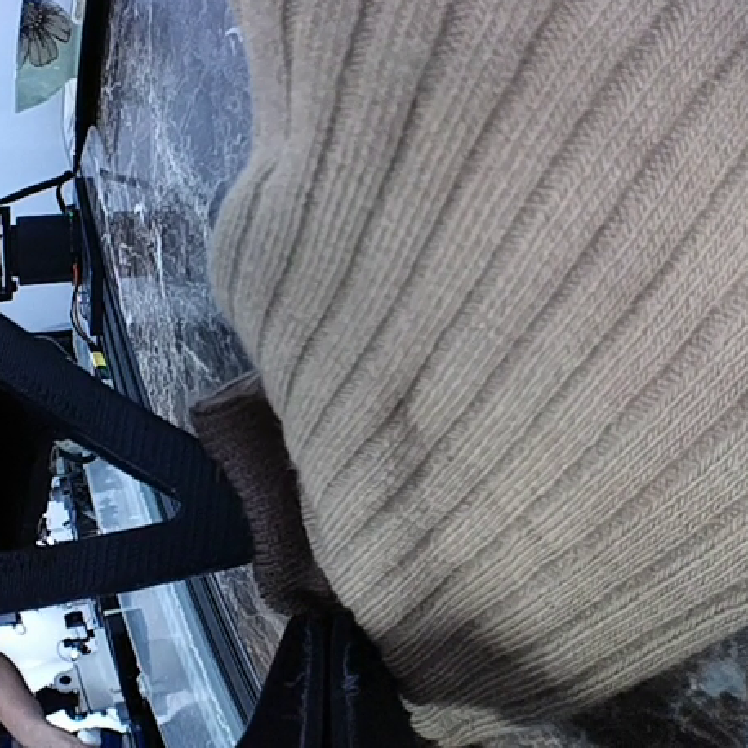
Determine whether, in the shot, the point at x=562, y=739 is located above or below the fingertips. below
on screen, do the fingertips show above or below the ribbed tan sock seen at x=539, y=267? below
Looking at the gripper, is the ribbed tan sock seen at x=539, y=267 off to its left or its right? right
